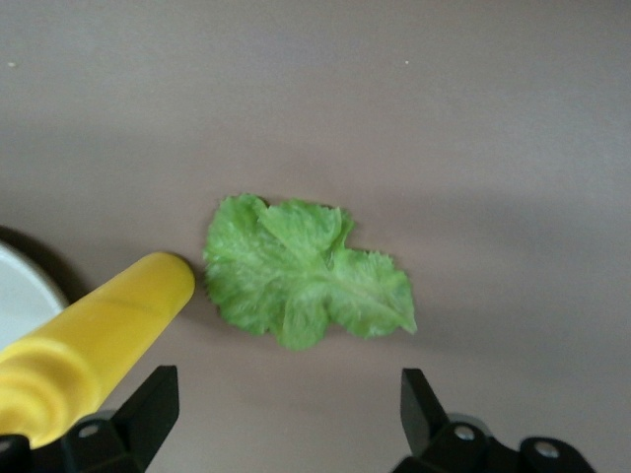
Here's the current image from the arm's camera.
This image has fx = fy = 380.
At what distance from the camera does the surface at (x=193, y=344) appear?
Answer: Roughly 0.311 metres from the viewpoint.
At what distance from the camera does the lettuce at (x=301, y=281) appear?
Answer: Roughly 0.277 metres from the viewpoint.
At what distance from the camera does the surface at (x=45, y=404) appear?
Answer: Roughly 0.148 metres from the viewpoint.
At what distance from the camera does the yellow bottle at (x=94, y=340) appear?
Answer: Roughly 0.174 metres from the viewpoint.
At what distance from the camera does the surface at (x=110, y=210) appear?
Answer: Roughly 0.283 metres from the viewpoint.
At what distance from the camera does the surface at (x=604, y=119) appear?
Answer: Roughly 0.253 metres from the viewpoint.
